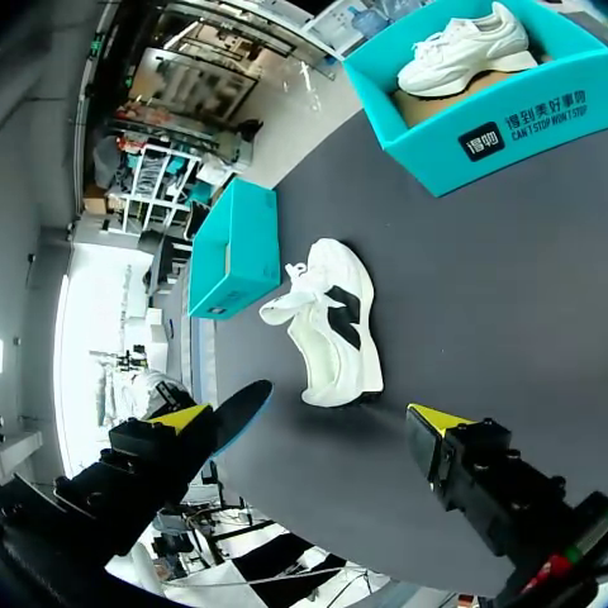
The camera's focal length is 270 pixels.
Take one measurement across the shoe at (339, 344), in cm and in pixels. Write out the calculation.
True size ≈ 24.7 cm
Endpoints: (298, 263), (365, 395)
Size in pixels = √((365 − 298)² + (395 − 263)²) = 148 px
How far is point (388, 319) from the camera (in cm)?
40.4
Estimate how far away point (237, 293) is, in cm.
66.9
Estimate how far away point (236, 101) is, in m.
3.82
